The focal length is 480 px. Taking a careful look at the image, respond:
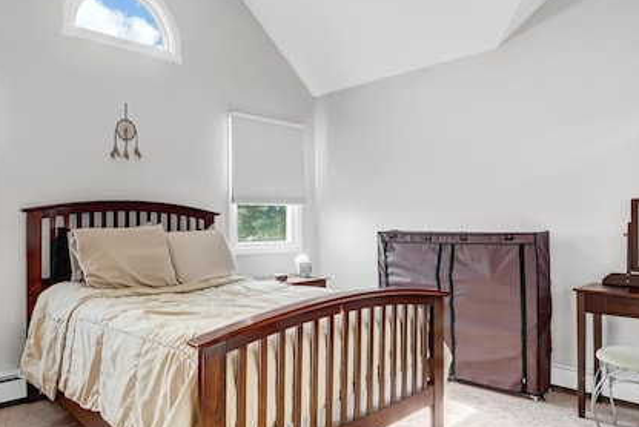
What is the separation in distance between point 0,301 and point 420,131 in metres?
3.54

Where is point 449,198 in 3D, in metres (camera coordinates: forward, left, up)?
(4.21, -1.07, 0.12)

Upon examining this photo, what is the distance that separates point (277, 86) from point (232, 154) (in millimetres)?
943

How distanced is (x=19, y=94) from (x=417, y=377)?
119 inches

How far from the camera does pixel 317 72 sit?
16.2 ft

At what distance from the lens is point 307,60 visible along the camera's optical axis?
4.86 meters

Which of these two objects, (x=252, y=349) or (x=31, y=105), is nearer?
(x=252, y=349)

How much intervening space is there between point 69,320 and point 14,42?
1.92 metres

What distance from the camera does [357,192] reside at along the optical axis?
191 inches

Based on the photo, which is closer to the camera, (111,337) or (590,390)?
(111,337)

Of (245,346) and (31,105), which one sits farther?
(31,105)

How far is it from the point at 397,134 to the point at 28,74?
10.0ft

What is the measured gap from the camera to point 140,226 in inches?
137

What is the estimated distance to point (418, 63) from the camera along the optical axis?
4348mm

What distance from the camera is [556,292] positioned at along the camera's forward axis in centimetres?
366

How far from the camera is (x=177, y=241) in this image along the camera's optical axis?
3.40 m

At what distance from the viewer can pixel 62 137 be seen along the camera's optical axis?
3225 millimetres

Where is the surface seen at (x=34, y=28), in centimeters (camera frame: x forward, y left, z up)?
(309, 194, 126)

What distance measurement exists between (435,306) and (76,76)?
2864 millimetres

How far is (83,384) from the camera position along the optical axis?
2.17 m

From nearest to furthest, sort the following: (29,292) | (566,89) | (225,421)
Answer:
(225,421)
(29,292)
(566,89)

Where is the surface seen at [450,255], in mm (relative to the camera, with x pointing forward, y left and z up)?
(3793, -974, -323)

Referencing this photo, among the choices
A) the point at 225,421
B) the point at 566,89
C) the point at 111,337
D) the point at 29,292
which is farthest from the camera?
the point at 566,89
